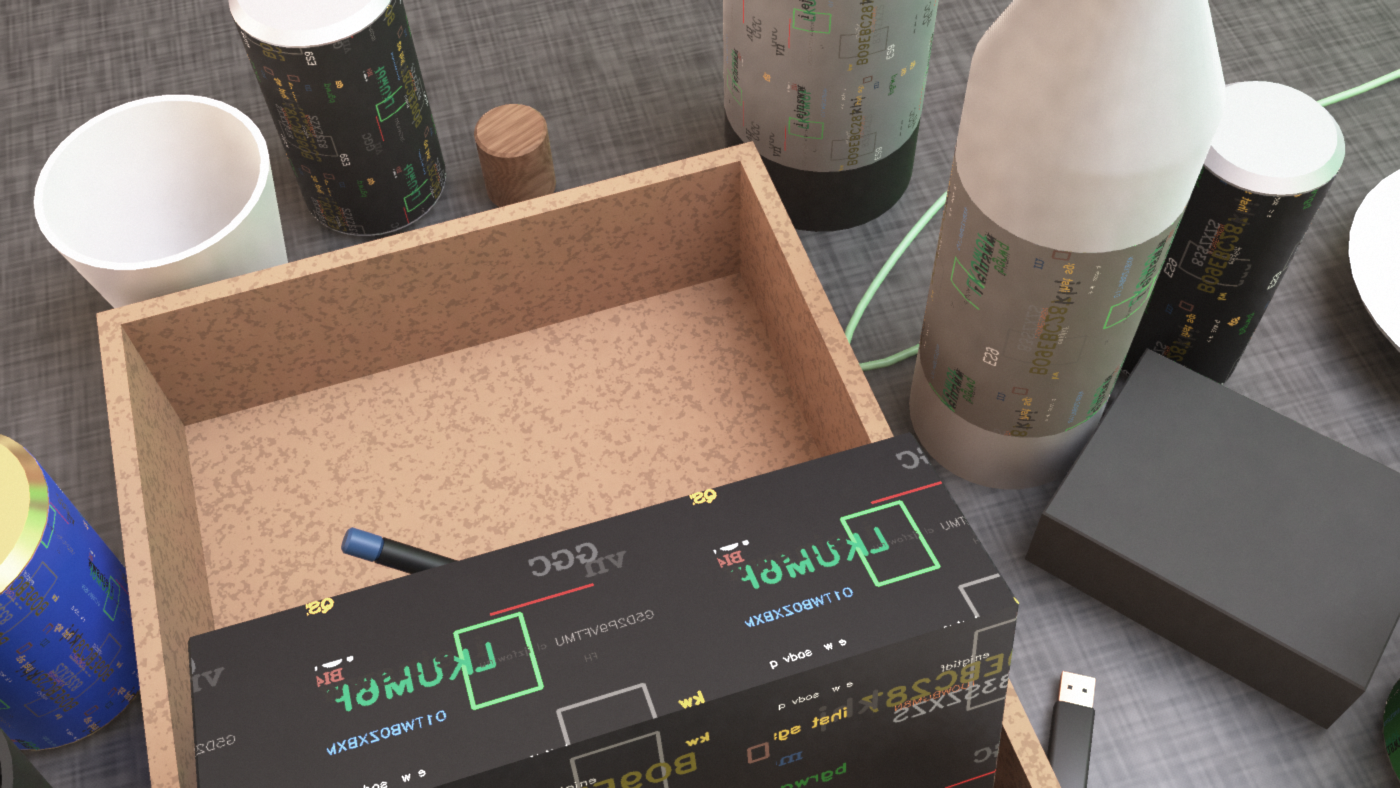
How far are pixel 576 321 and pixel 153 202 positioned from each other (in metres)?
0.18

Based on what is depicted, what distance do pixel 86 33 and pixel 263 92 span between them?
0.657ft

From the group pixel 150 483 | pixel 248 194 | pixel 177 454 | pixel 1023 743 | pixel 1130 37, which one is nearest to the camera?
pixel 1130 37

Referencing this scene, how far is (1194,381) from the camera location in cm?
54.2

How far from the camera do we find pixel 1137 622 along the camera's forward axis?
529mm

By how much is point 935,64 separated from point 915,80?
0.387 feet

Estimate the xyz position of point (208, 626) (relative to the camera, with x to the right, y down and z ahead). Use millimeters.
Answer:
(-183, 87, 525)

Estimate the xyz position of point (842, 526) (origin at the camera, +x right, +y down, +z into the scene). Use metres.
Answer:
(0.035, 0.033, 0.351)

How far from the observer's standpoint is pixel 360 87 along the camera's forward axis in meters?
0.57

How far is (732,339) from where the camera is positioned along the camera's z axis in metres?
0.60

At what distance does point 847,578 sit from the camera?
1.113 ft

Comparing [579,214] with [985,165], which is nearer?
[985,165]

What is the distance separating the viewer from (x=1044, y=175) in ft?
1.36

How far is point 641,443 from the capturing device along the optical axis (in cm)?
57.5

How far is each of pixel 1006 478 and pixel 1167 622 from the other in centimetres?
8.1

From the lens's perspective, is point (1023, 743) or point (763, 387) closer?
point (1023, 743)

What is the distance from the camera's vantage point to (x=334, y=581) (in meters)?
0.54
